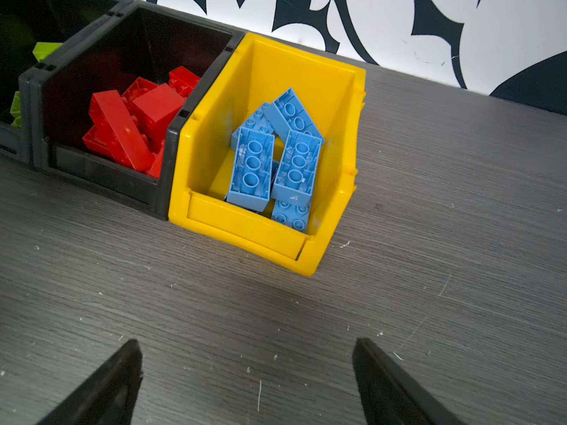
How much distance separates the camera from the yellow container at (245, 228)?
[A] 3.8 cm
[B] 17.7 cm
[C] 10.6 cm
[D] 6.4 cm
B
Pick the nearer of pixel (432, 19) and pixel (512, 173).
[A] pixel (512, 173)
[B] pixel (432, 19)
A
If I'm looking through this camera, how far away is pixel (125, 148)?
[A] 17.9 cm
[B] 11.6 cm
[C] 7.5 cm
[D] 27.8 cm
A
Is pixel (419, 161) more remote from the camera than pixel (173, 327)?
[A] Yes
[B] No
A
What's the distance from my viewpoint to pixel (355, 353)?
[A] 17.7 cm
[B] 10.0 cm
B
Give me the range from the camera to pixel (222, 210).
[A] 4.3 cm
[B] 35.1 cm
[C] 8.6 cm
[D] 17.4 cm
D
